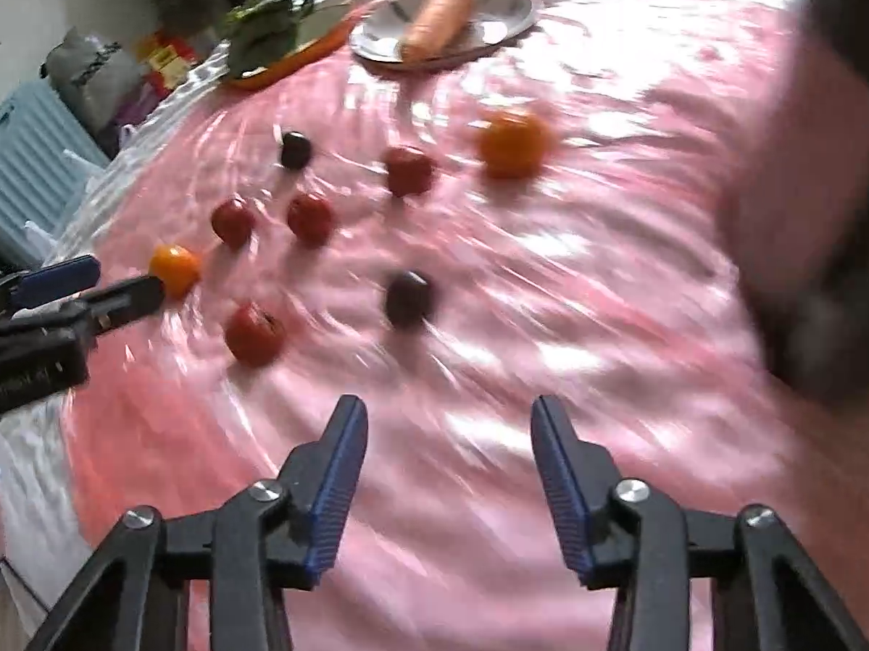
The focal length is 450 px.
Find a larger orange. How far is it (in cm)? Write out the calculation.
Location: (512, 143)
Edge pixels: (476, 146), (551, 146)
Apparent size = 551 - 476 = 75 px
Real size ≈ 4.4 cm
Distance = focal length · real size / apparent size = 450 · 4.4 / 75 = 26.4 cm
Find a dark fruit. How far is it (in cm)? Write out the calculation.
Location: (409, 297)
Edge pixels: (405, 333), (415, 270)
Apparent size = √((415 - 405)² + (333 - 270)²) = 64 px
Real size ≈ 3.1 cm
Distance = focal length · real size / apparent size = 450 · 3.1 / 64 = 21.8 cm
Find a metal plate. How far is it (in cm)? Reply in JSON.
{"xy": [505, 13], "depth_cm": 40.3}
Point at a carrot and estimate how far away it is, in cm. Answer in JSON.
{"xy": [436, 20], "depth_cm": 34.3}
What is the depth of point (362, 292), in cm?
23.3
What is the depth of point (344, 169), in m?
0.298
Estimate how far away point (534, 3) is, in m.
0.369
